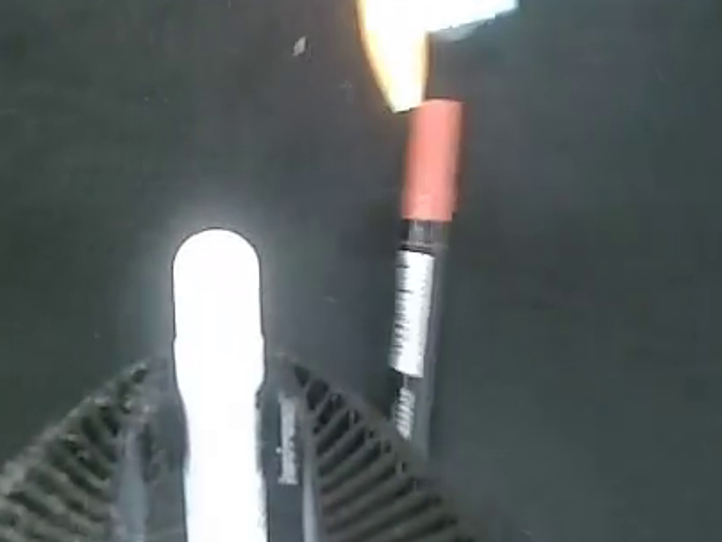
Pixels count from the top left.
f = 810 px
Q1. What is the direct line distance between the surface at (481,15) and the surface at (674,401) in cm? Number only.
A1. 10.6

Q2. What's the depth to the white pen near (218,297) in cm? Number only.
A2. 12.9

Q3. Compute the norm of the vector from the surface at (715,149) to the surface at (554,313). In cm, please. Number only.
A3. 5.2

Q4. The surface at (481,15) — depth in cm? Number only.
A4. 18.1

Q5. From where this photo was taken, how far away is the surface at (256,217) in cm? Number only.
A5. 17.9

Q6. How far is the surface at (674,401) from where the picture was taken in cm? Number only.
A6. 21.1

